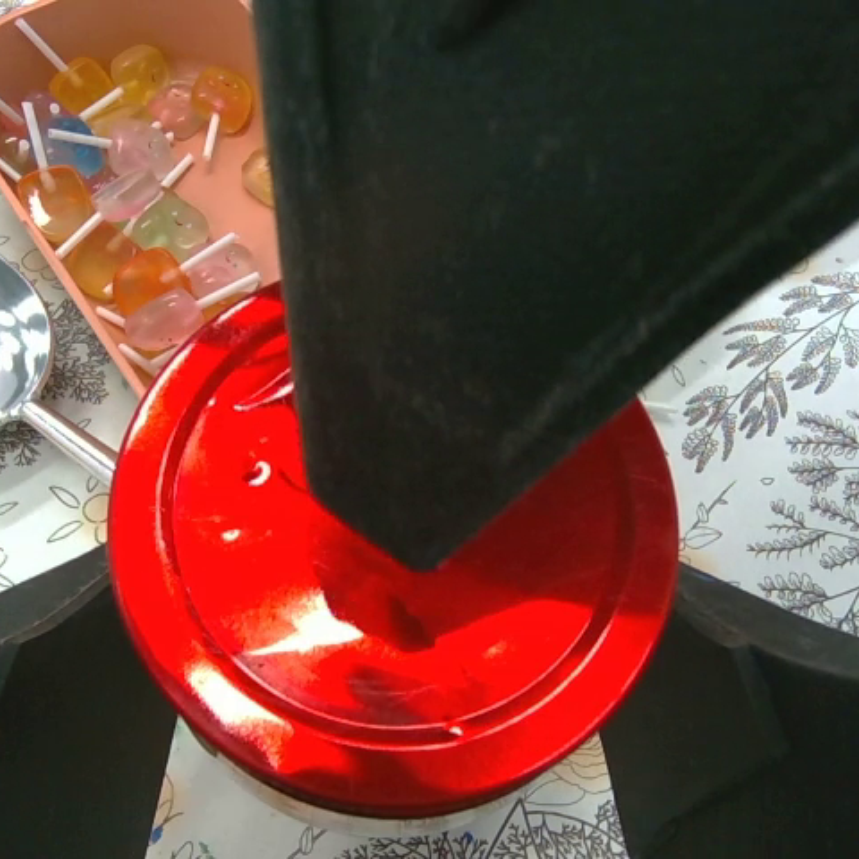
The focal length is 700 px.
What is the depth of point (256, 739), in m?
0.064
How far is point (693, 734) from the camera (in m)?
0.085
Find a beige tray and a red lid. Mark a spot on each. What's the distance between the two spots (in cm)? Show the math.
Beige tray: at (210, 31), depth: about 24.9 cm
Red lid: at (373, 688), depth: about 6.7 cm
Difference across the image: about 18.1 cm
Depth difference = 24.9 - 6.7 = 18.2 cm
Total distance = sqrt(difference across the image^2 + depth difference^2) = sqrt(18.1^2 + 18.2^2) = 25.7 cm
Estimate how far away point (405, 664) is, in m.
0.069
